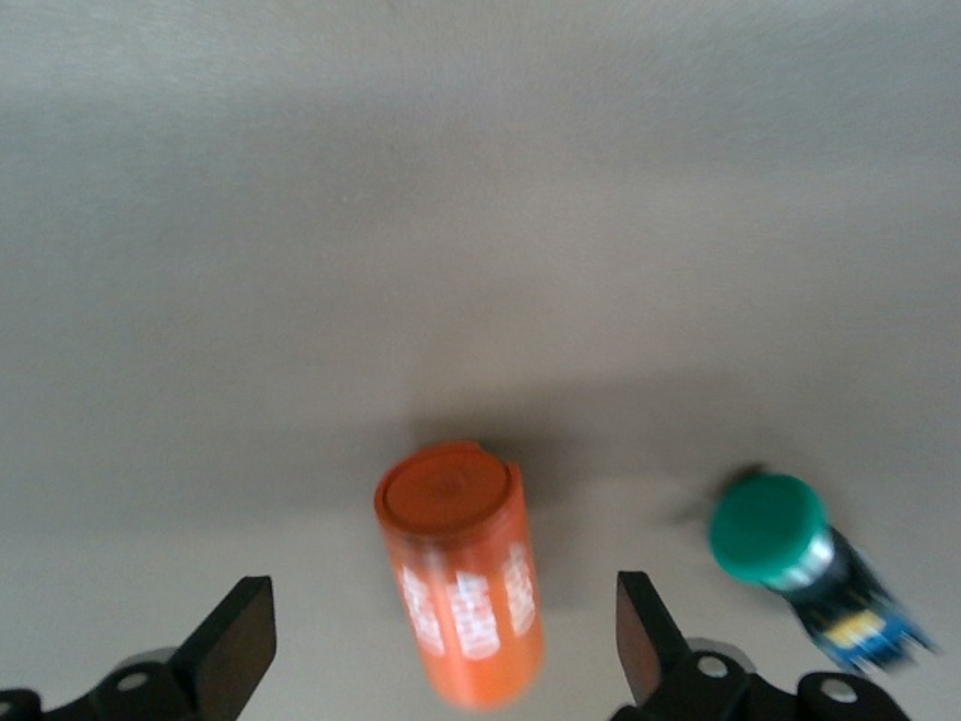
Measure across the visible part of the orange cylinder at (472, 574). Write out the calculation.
Real size: about 4.2 cm
Edges: (399, 589), (533, 562)
Size in pixels = sqrt((533 - 399)^2 + (589 - 562)^2) = 137 px
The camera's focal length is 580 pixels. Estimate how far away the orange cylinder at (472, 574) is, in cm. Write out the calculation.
Depth = focal length * real size / size in pixels = 580 * 4.2 / 137 = 17.8 cm
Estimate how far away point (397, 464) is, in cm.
19.0
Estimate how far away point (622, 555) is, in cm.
21.9
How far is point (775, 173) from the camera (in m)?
0.15
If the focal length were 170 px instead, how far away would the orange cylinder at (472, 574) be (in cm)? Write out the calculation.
Depth = focal length * real size / size in pixels = 170 * 4.2 / 137 = 5.2 cm
